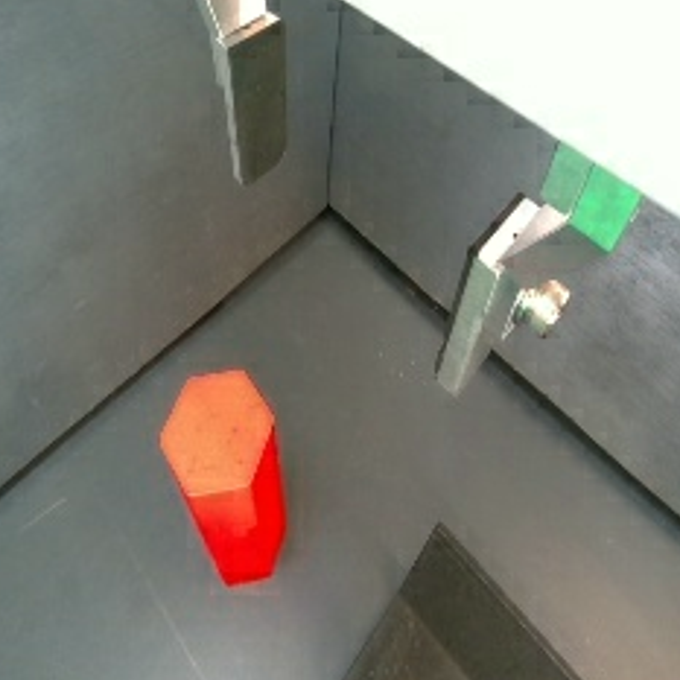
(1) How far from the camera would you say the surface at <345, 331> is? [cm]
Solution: 35.7 cm
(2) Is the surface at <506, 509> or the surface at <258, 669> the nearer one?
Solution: the surface at <258, 669>
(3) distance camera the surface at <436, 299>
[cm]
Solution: 36.4 cm
